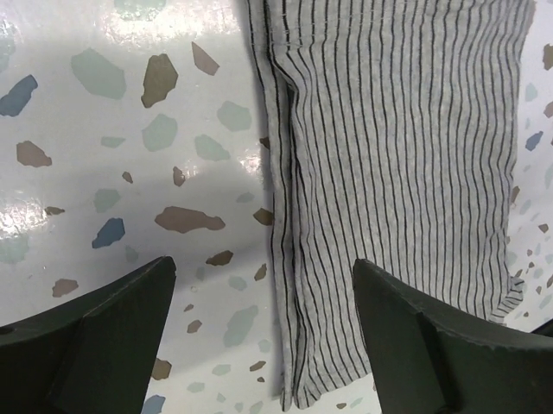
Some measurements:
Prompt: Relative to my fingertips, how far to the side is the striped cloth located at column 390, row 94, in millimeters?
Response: Probably 66 millimeters to the right.

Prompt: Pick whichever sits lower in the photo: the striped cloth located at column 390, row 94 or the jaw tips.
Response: The jaw tips are lower in the photo.

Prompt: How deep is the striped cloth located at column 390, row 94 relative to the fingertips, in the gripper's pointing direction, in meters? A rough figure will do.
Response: Approx. 0.08 meters.

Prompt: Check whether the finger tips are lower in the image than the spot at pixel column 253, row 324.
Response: No.

